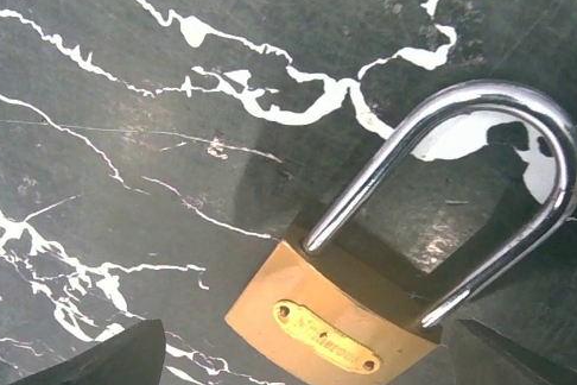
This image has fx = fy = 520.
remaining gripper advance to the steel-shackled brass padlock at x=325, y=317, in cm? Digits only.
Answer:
0.5
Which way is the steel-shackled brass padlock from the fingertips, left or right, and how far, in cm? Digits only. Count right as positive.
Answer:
1.1
